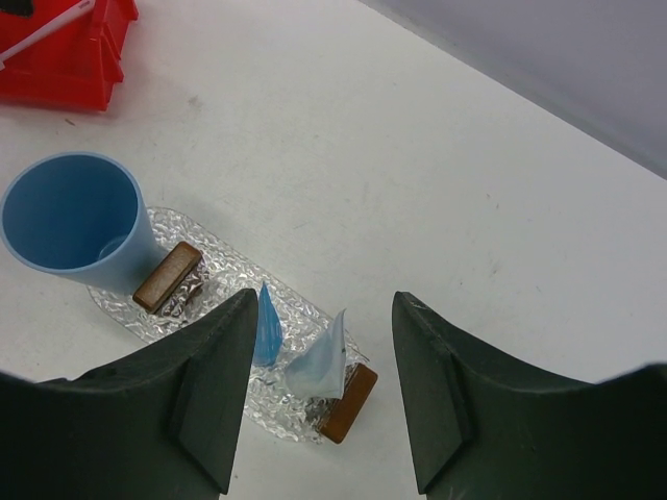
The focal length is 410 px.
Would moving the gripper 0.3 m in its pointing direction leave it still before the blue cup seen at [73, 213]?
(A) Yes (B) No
(B)
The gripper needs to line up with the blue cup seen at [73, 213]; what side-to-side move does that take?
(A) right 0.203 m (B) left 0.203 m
(B)
